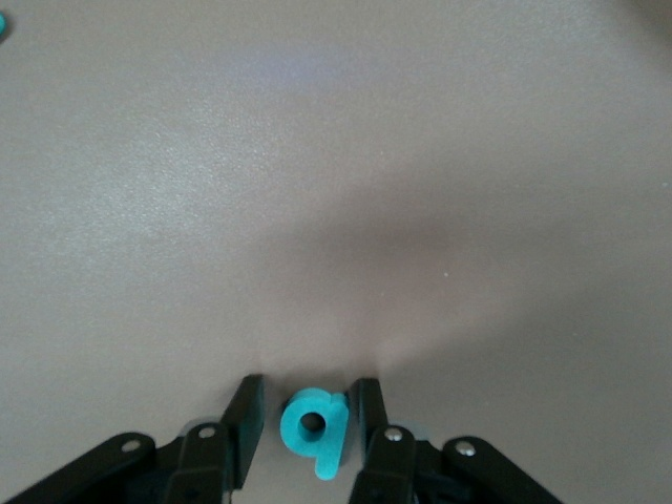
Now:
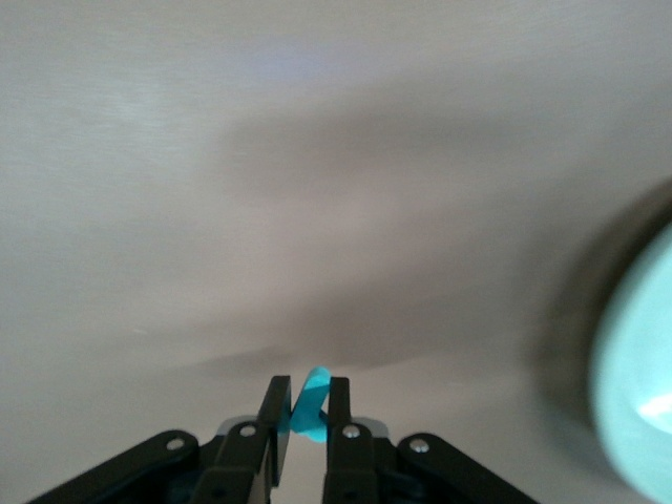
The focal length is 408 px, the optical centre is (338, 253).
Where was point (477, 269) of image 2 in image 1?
out of view
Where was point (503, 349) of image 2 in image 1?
out of view
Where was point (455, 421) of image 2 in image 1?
[459, 21]
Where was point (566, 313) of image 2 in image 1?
out of view
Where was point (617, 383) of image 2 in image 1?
out of view
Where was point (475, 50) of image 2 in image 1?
out of view
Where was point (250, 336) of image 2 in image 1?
out of view
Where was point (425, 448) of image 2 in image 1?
on the gripper
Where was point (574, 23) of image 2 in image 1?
out of view
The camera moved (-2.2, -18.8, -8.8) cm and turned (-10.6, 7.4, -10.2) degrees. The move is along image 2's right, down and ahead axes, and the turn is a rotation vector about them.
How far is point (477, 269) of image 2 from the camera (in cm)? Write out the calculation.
Match in image 1: out of view, so can't triangulate
Depth ≈ 19.1 cm
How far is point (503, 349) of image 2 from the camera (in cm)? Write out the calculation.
Match in image 1: out of view, so can't triangulate
Depth ≈ 20.4 cm
